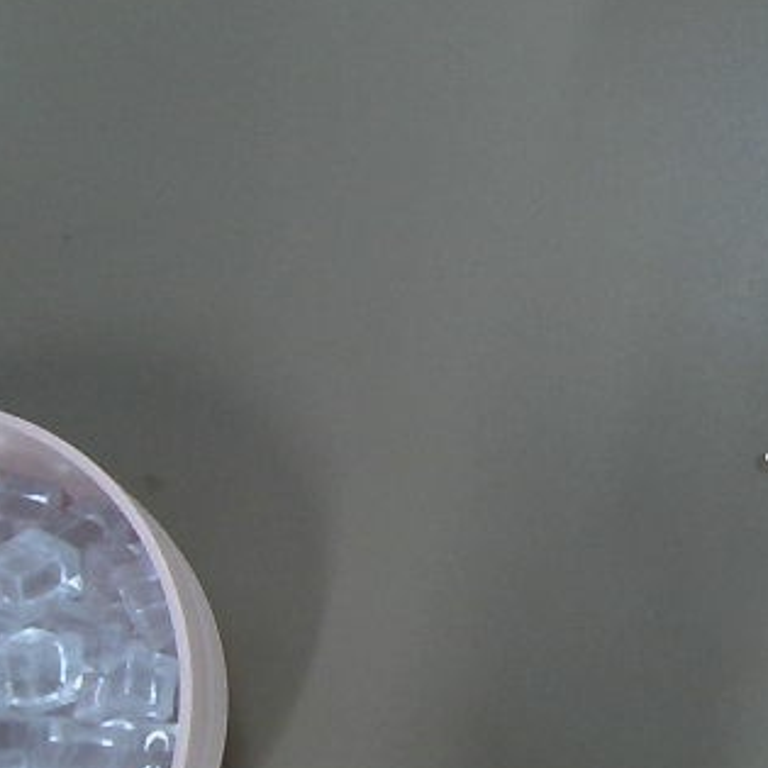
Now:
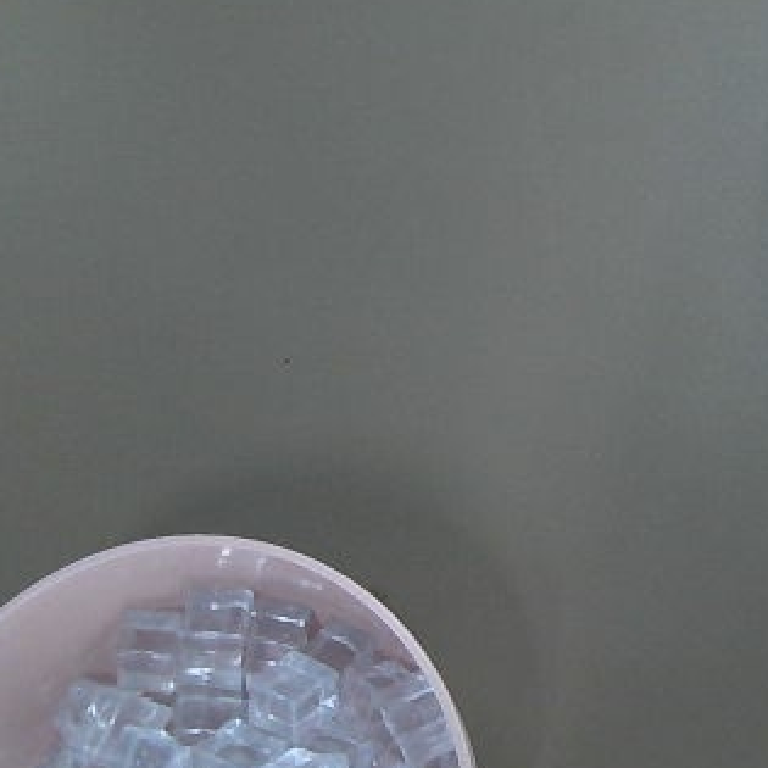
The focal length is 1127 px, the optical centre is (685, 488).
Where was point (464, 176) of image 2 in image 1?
[263, 43]
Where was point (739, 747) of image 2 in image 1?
[526, 638]
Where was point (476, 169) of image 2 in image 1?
[276, 36]
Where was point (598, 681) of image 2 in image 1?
[382, 570]
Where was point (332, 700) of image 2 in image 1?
[76, 580]
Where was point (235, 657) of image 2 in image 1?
out of view
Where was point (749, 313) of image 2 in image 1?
[556, 189]
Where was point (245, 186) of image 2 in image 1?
[32, 52]
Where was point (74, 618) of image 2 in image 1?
out of view
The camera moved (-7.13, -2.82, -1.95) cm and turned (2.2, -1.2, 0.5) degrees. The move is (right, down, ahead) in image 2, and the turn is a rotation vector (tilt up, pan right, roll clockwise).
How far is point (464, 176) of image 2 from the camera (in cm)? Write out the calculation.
In image 1: (263, 43)
Lens distortion: small
Corrected for the turn = (263, 43) rotated by (-2.2, 1.2, -0.5) degrees = (292, 99)
Parallax in x = 292 - 464 = -172 px
Pixels from centre = 292 - 685 = -393 px
Depth = (focal length · move right - pixels from centre · move ahead) / parallax = (1127 · (-7.13) - (-393) · (-1.95)) / (-172) = (-8035.51 - 766.35) / (-172) = -8801.86 / (-172) = 51.2 cm
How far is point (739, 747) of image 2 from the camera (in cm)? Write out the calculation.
In image 1: (526, 638)
Lens distortion: small
Corrected for the turn = (526, 638) rotated by (-2.2, 1.2, -0.5) degrees = (551, 683)
Parallax in x = 551 - 739 = -188 px
Pixels from centre = 551 - 685 = -134 px
Depth = (focal length · move right - pixels from centre · move ahead) / parallax = (1127 · (-7.13) - (-134) · (-1.95)) / (-188) = (-8035.51 - 261.3) / (-188) = -8296.81 / (-188) = 44.1 cm
